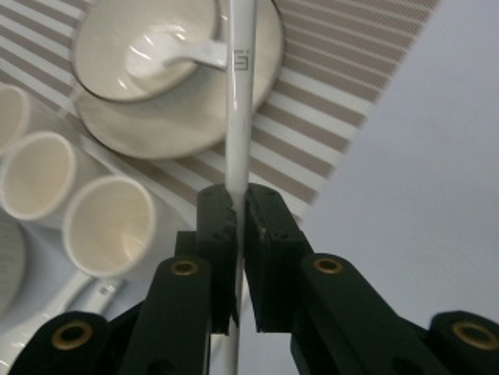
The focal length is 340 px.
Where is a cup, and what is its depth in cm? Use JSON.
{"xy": [47, 167], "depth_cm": 26.2}
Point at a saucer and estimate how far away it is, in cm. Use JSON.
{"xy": [152, 130], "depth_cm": 28.8}
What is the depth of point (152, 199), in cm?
20.3
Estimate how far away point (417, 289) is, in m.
0.21
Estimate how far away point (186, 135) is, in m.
0.28
